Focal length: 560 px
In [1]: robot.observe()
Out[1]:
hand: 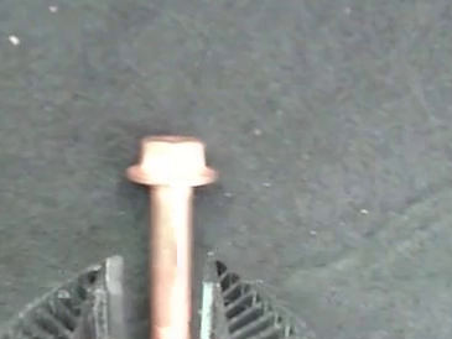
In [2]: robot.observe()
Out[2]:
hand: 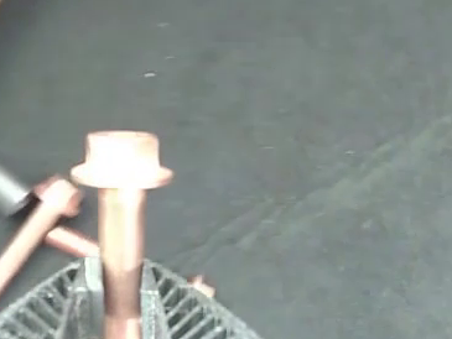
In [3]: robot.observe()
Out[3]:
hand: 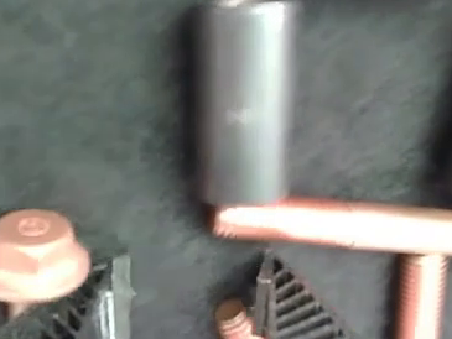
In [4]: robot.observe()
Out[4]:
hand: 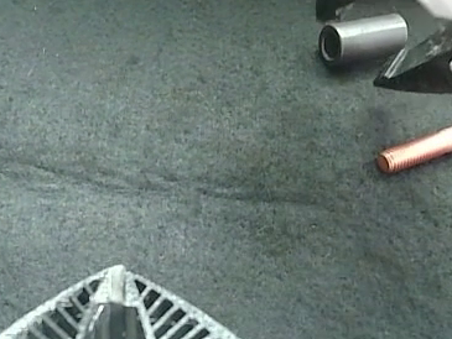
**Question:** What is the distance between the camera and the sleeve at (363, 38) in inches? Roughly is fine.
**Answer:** 9 in

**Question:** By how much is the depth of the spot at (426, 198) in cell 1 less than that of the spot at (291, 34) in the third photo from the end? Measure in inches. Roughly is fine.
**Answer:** 3 in

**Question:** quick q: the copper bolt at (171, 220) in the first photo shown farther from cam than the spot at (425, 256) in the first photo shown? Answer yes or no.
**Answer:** no

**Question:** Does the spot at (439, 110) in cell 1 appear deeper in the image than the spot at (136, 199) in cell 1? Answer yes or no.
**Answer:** yes

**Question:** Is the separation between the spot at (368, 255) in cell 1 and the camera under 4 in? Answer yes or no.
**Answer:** no

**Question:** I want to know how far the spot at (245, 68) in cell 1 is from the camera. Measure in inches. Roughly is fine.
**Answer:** 6 in

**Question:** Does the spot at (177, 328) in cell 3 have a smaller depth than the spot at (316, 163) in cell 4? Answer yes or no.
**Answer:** yes

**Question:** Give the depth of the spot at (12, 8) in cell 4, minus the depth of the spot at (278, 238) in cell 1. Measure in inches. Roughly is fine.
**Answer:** 2 in

